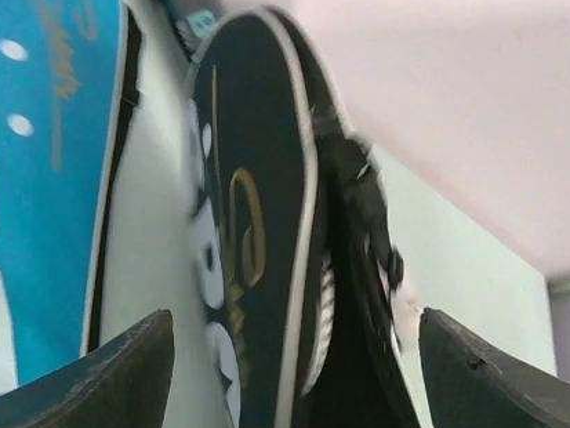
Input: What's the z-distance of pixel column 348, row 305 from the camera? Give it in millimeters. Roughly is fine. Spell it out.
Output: Two hundred sixty-five millimetres.
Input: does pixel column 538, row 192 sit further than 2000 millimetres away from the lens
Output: No.
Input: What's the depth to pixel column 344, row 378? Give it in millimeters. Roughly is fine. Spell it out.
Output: Two hundred sixty-three millimetres.
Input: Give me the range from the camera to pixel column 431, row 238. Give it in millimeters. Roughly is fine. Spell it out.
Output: Seven hundred sixty millimetres.
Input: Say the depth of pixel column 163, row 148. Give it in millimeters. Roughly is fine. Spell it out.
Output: Five hundred eighteen millimetres.
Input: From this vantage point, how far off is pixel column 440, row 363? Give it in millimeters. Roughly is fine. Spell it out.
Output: One hundred twenty-eight millimetres.
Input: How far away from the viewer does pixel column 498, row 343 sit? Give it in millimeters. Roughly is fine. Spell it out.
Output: Seven hundred eighty millimetres.
